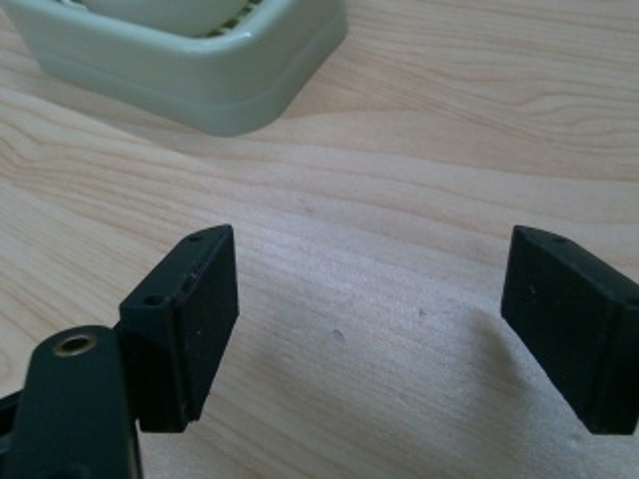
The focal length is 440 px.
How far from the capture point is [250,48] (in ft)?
0.442

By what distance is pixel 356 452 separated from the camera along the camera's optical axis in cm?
9.9

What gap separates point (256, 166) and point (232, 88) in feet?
0.085

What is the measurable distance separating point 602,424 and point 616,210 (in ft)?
0.258

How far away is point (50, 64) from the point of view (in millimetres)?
180

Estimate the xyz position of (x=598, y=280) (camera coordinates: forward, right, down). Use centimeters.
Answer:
(7.0, 4.6, 0.7)

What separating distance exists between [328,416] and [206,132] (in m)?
0.106

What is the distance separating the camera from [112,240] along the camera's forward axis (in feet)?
0.451

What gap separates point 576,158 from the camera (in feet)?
0.444

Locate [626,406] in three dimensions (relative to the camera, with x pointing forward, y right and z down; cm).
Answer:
(6.8, 4.9, 2.7)

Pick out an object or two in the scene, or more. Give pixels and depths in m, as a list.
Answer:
- dish (202, 80): 0.139 m

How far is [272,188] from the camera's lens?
0.465 feet

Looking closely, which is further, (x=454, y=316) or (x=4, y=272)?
(x=4, y=272)

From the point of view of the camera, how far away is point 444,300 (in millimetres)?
116

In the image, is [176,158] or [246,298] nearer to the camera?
[246,298]

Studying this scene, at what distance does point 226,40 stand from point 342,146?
4.9cm

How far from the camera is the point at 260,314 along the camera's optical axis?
0.119 metres
